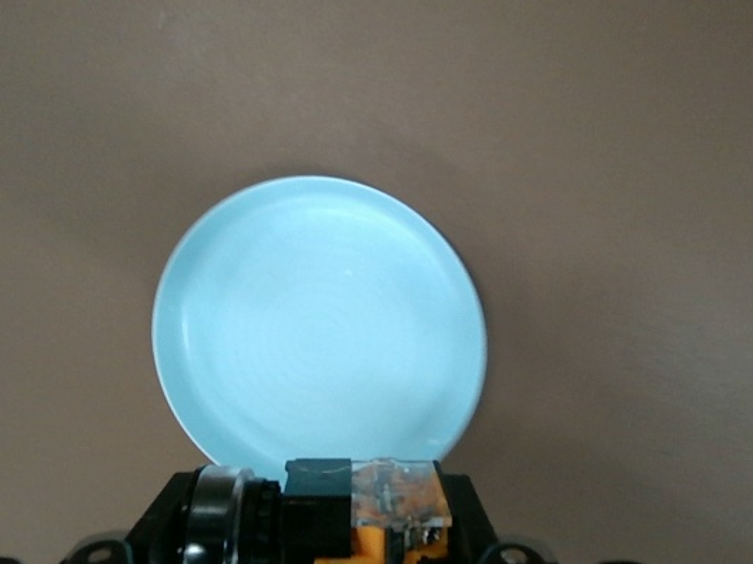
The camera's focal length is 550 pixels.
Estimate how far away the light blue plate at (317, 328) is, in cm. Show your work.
True size ≈ 18.4 cm
Edges: (154, 346), (478, 302)
Apparent size = √((478 - 154)² + (346 - 302)²) = 327 px
Depth = focal length × true size / apparent size = 550 × 18.4 / 327 = 30.9 cm
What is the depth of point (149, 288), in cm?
33.1
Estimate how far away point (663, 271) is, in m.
0.288
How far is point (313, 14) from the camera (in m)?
0.290
